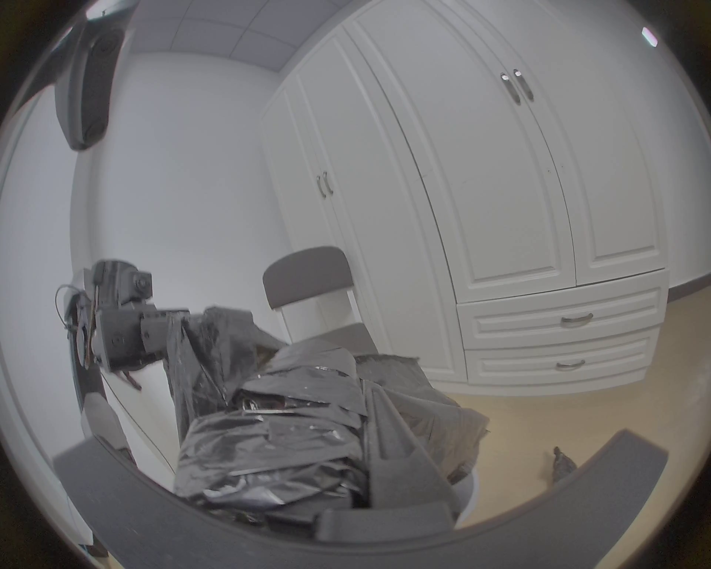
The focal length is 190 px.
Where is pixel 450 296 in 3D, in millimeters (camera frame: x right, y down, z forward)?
(333, 41, 633)

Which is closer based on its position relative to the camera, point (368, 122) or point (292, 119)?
point (368, 122)

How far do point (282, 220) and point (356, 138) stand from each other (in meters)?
0.650

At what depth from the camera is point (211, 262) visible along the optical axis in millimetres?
860

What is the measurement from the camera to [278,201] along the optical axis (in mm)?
1041

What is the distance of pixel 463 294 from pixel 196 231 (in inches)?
49.25

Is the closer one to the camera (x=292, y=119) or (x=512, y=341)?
(x=512, y=341)

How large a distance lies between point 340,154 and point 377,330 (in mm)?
793

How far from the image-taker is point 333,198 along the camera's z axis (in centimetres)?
79.6

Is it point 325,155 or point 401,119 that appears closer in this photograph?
point 401,119

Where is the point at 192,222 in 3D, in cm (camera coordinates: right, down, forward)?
(-84.7, -32.4, 78.5)

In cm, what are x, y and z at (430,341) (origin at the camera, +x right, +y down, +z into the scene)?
(30.5, 22.8, 73.7)

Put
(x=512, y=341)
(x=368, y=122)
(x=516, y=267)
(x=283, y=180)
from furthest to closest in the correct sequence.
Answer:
(x=283, y=180) > (x=368, y=122) > (x=512, y=341) > (x=516, y=267)

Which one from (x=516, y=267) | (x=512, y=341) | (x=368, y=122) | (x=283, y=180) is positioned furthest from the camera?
(x=283, y=180)

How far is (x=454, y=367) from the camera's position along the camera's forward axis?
702 millimetres

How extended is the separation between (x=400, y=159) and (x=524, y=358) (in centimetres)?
81.5

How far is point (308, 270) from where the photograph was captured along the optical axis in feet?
2.648

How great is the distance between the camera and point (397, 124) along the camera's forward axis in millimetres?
530

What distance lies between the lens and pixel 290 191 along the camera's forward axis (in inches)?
37.35

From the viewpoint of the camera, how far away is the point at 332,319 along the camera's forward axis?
1.077 meters

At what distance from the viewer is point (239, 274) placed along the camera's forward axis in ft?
3.134

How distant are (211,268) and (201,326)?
0.995 meters

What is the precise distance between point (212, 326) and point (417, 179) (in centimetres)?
66.4
